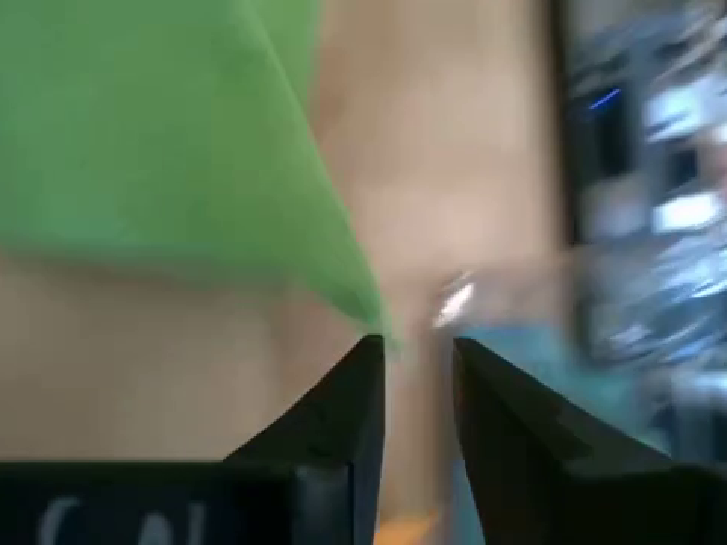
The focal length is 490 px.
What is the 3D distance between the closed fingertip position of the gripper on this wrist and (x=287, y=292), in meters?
0.068

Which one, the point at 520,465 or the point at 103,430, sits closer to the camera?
the point at 520,465

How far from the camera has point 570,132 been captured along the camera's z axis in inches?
14.58

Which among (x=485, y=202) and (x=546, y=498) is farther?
(x=485, y=202)

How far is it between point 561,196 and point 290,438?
364mm

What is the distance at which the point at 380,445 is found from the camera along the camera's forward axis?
0.279ft

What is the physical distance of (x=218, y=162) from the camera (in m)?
0.138

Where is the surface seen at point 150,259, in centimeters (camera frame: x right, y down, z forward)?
(-5.4, -0.3, 12.7)

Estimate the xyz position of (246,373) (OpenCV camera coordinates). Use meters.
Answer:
(-0.035, 0.030, 0.148)

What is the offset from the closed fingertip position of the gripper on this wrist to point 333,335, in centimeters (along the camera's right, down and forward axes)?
(-2.5, 0.4, 7.0)

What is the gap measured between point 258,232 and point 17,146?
2.43 inches

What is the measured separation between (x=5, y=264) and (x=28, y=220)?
0.010 m

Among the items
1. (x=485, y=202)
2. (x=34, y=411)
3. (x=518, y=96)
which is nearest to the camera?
(x=34, y=411)

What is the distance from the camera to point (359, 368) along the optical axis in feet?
0.270

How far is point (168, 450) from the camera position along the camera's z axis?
12.9cm

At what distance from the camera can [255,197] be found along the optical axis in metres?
0.147

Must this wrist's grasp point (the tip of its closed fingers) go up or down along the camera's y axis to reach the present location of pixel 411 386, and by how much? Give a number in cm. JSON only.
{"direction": "down", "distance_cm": 3.1}

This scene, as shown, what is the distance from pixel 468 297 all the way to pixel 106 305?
0.597 ft

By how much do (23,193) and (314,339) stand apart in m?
0.094

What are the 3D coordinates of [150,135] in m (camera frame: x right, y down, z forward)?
(-0.053, -0.034, 0.124)

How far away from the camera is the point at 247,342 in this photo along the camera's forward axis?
0.491 feet

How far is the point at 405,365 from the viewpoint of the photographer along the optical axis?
0.211 m

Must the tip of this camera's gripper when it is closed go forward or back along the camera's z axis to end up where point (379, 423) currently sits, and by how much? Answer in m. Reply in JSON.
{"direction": "back", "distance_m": 0.028}

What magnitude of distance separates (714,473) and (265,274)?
13.3cm

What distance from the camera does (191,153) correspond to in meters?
0.132

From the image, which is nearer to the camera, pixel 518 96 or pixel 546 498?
pixel 546 498

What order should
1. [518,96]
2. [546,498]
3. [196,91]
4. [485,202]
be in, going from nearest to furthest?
[546,498] → [196,91] → [485,202] → [518,96]
